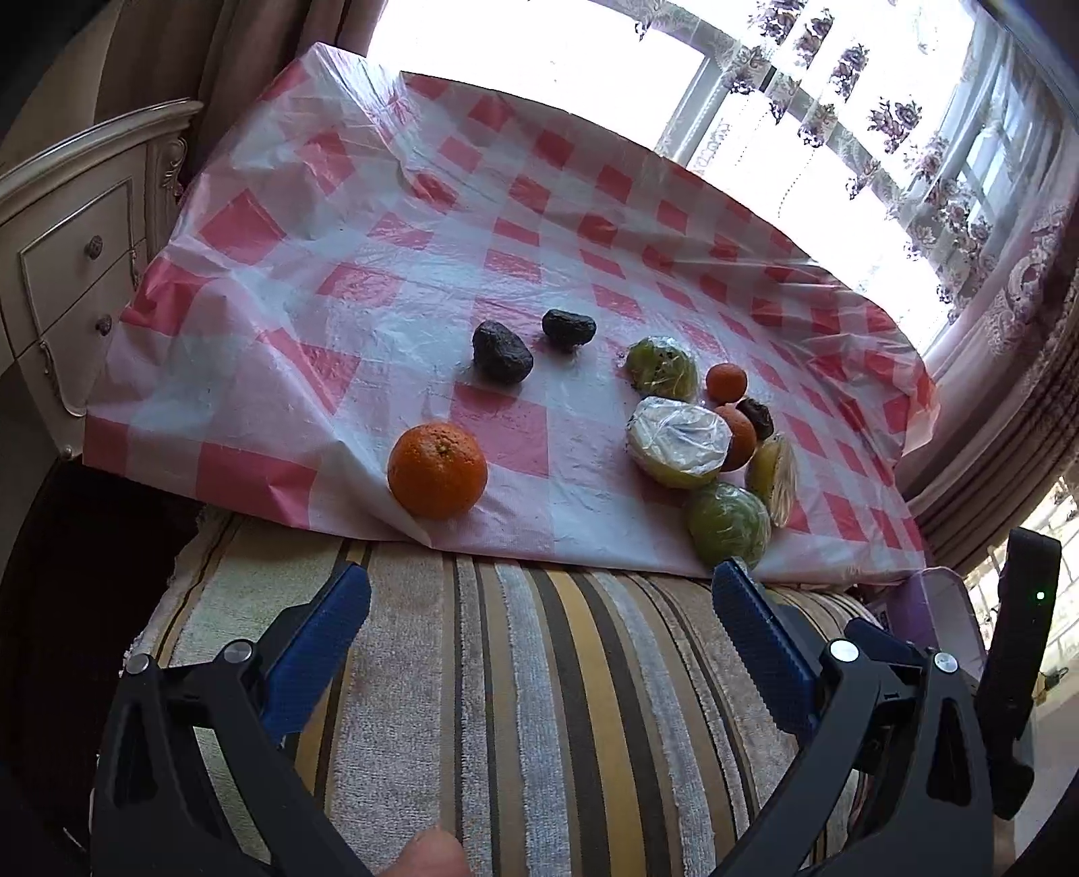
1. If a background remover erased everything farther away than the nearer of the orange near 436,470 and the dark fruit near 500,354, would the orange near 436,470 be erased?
no
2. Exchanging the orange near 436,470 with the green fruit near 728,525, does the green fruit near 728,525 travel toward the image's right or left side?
left
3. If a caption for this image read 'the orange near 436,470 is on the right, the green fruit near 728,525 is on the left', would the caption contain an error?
yes
